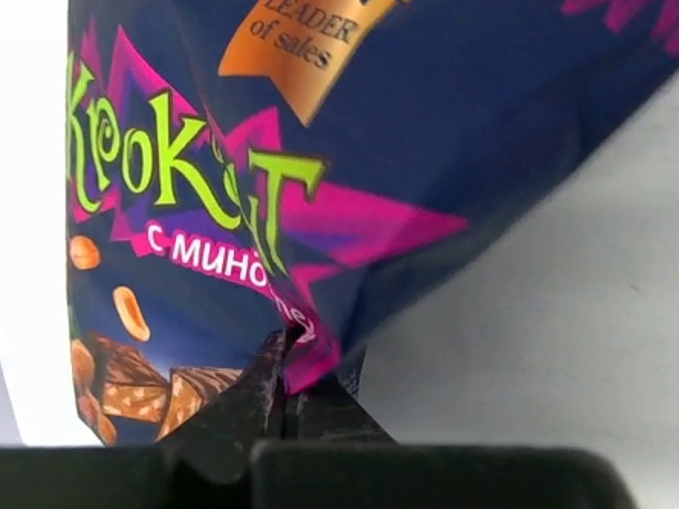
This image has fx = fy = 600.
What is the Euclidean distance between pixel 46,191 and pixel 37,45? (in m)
approximately 0.07 m

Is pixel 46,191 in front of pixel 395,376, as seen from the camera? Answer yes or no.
no

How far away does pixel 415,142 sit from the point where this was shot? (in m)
approximately 0.12 m

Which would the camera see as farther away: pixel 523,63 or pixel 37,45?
pixel 37,45

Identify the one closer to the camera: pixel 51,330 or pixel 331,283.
pixel 331,283

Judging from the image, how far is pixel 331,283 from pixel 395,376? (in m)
approximately 0.10 m

